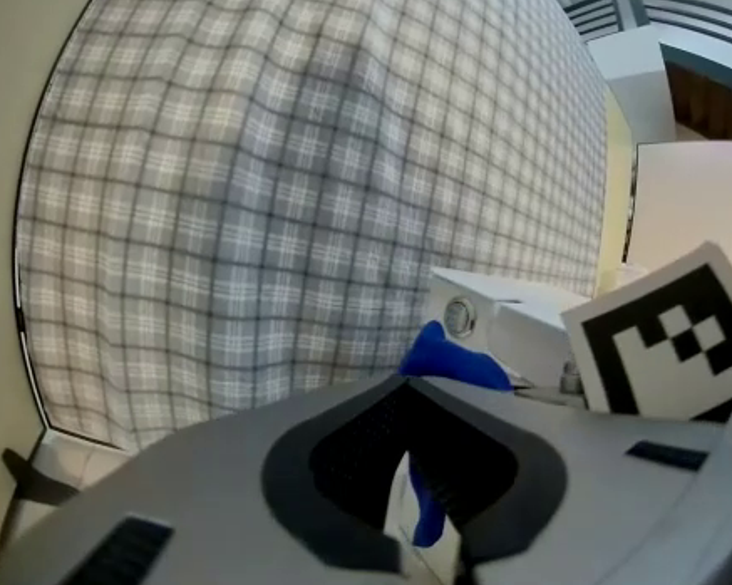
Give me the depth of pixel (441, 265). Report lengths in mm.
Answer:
502 millimetres
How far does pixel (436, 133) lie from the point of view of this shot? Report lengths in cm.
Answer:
42.3 centimetres
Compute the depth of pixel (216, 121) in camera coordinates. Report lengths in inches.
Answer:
11.2 inches
